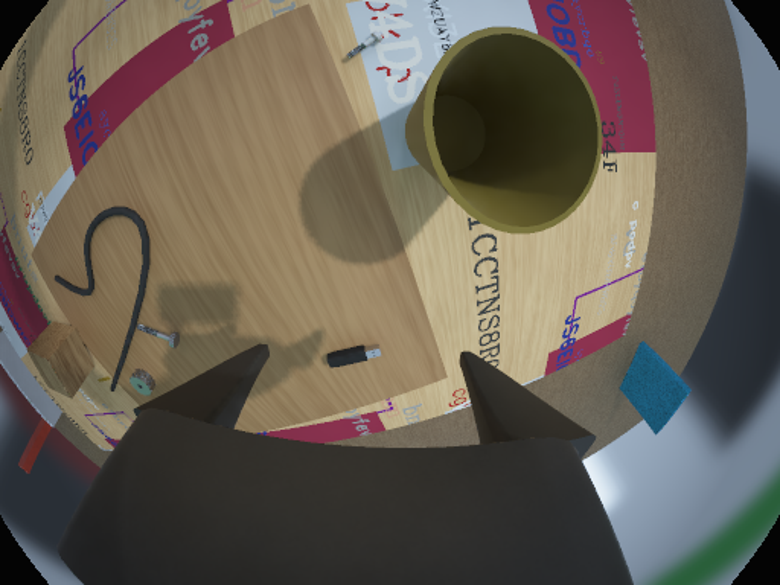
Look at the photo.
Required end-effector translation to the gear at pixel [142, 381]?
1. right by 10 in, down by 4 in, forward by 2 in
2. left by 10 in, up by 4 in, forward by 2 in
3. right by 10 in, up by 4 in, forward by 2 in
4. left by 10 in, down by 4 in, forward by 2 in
4. left by 10 in, down by 4 in, forward by 2 in
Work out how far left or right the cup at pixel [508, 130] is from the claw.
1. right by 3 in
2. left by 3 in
1. right by 3 in
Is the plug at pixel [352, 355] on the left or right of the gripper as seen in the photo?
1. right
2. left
2. left
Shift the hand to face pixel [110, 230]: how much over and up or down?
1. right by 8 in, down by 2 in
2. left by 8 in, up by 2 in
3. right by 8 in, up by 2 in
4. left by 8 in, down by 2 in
2. left by 8 in, up by 2 in
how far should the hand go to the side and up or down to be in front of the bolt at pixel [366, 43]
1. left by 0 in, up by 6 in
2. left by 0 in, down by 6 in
1. left by 0 in, up by 6 in
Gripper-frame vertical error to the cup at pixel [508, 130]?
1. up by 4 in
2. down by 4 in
1. up by 4 in
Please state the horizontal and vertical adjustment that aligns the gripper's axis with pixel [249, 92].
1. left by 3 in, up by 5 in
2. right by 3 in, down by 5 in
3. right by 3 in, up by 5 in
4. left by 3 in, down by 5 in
1. left by 3 in, up by 5 in
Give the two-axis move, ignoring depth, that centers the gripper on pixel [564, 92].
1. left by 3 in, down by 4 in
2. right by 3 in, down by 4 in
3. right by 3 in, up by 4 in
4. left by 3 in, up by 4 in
3. right by 3 in, up by 4 in
